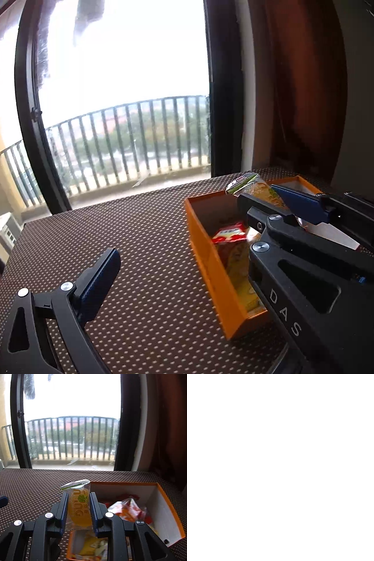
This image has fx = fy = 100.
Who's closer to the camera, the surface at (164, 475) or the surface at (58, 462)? The surface at (164, 475)
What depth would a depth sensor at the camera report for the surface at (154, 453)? 23.6 in
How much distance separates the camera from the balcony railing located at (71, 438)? 28.0 in
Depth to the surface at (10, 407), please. 17.1 in
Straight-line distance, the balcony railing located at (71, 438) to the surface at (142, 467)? 21.2 in
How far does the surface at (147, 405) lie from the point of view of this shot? 18.0 in
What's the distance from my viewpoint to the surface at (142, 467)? 25.9 in
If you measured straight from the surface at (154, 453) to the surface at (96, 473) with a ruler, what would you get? 16.3 in
